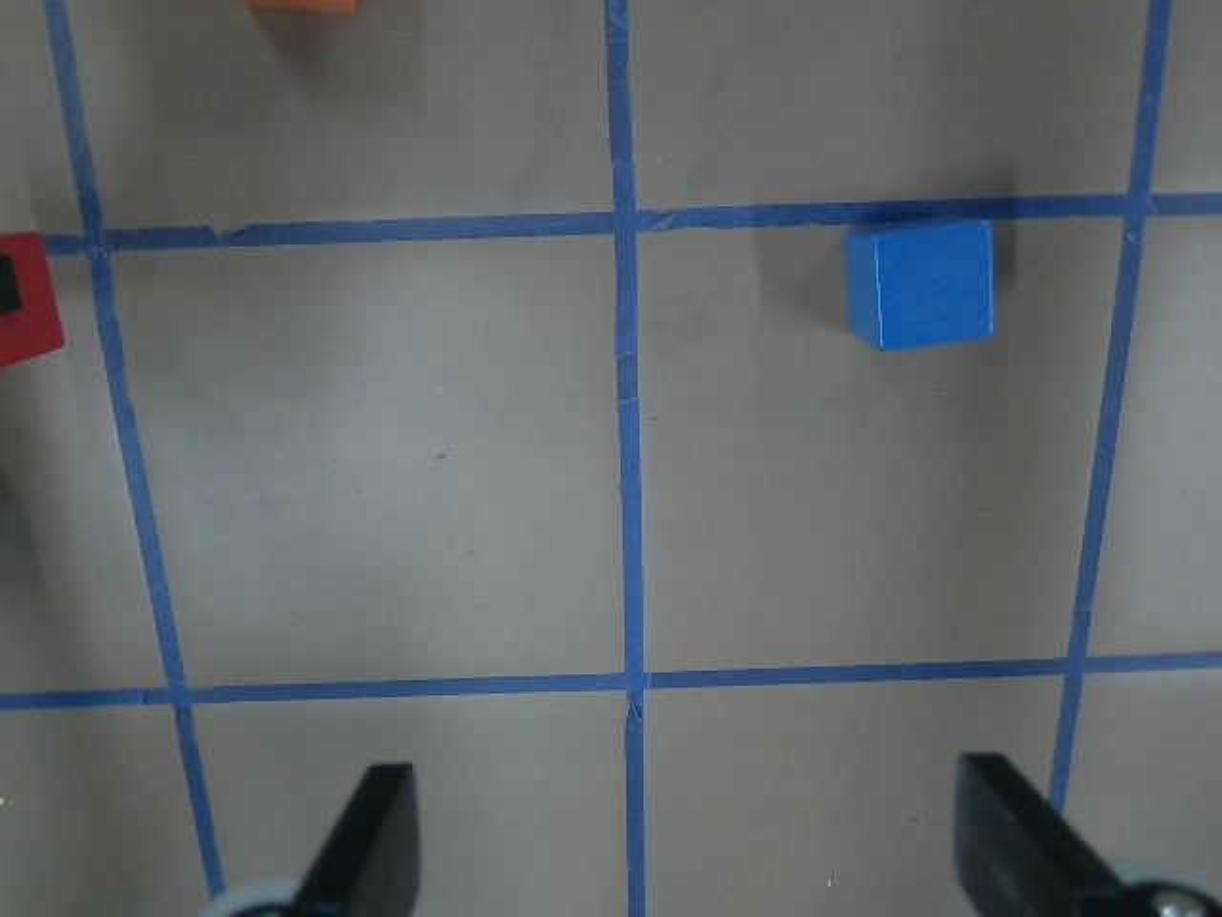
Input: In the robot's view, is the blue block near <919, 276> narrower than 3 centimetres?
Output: nope
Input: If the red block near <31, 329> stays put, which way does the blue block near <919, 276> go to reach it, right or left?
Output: left
